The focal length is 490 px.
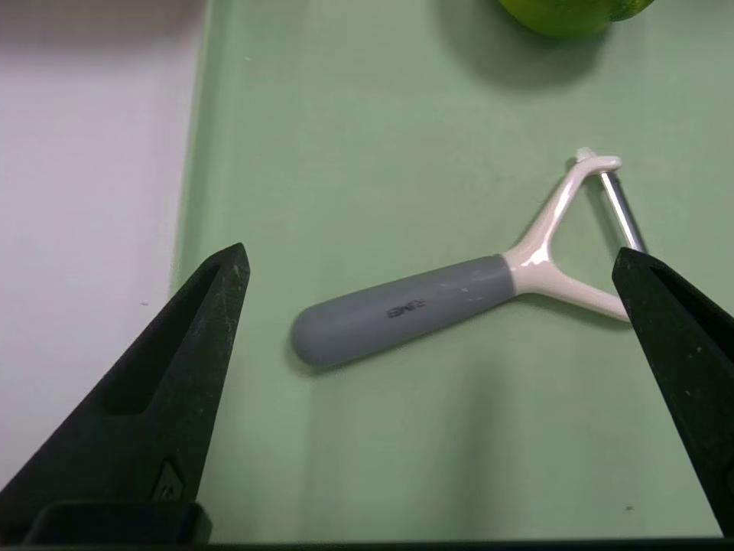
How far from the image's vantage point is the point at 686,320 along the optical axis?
0.090 m

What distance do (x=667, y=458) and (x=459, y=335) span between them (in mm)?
90

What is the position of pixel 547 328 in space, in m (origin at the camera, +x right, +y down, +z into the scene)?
(0.071, 0.021, 0.191)

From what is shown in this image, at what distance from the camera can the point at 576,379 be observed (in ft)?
0.611

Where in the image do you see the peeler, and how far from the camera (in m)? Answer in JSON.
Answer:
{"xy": [472, 268], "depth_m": 0.183}

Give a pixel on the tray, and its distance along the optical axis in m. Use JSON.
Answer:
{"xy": [381, 114], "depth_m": 0.215}

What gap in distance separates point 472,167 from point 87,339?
0.184m

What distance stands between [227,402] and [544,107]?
18.1 centimetres

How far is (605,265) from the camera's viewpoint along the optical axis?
19.1cm

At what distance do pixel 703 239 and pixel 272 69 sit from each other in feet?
0.646

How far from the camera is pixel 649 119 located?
0.197 metres

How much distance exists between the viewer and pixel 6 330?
232 millimetres

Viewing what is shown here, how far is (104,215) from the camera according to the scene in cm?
23.2

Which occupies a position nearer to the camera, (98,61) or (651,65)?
(651,65)

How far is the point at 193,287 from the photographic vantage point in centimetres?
10.3

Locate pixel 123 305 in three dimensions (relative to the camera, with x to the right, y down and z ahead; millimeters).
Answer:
(-107, 13, 224)

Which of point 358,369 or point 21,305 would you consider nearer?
point 358,369

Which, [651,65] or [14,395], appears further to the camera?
[14,395]

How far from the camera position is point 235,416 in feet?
0.668
